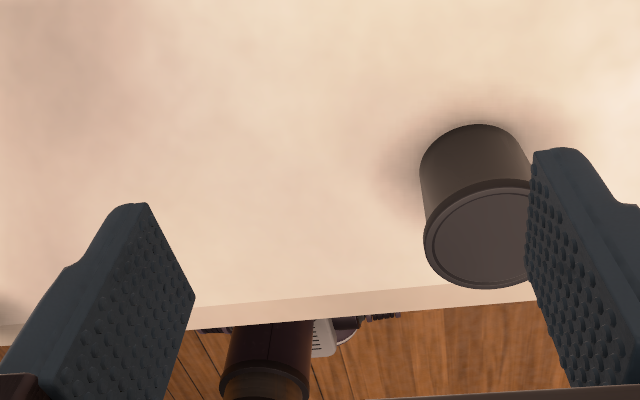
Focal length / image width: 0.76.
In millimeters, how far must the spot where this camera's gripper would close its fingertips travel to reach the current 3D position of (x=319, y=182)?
287

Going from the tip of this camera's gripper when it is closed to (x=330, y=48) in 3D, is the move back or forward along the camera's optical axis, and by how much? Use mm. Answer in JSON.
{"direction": "forward", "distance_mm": 213}

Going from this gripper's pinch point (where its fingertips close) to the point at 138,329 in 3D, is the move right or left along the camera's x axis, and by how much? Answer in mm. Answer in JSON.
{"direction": "left", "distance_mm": 48}

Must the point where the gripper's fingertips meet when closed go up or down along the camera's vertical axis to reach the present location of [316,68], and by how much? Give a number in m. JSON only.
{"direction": "up", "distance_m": 0.104}

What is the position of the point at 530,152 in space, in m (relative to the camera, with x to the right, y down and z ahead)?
(0.167, -0.038, 0.388)

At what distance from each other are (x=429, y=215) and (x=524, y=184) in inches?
2.64

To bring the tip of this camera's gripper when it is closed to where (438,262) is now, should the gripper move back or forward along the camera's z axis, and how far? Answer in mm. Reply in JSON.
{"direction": "forward", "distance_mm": 214}

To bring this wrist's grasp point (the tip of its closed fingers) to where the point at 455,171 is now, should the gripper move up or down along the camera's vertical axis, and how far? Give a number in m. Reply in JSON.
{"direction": "up", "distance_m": 0.029}

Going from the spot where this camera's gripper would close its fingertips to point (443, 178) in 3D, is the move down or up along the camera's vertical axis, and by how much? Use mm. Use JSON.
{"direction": "up", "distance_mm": 24}

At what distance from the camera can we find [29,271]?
504mm

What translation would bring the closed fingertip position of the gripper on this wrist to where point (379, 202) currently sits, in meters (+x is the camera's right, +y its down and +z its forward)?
(0.046, -0.007, 0.296)

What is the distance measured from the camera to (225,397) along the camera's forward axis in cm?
83.5

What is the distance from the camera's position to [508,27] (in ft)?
1.080

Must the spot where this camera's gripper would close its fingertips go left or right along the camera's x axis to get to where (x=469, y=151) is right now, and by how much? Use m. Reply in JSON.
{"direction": "right", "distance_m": 0.100}

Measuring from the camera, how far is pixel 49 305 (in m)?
0.101

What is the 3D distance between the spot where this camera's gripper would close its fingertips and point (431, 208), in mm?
223

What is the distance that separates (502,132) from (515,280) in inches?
4.33

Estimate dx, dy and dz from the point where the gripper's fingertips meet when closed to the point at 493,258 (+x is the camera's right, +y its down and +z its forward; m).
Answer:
(0.115, 0.032, 0.209)

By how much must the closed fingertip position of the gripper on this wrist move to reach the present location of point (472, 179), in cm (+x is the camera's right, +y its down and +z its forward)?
(9.4, -2.2, 19.0)

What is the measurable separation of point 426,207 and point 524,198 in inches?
2.78
